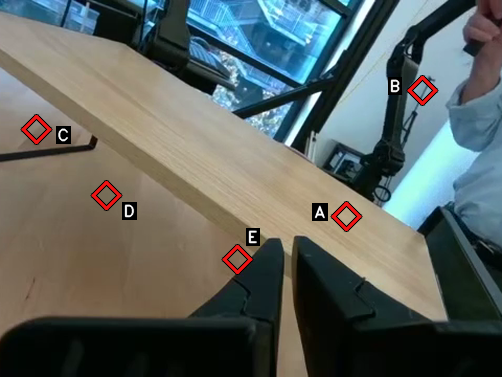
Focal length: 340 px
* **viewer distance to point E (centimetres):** 41.6
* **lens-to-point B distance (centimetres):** 297.1
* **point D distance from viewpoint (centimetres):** 39.5
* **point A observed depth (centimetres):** 27.4
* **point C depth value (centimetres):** 43.6
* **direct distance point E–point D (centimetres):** 17.2
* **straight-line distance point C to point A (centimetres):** 40.2
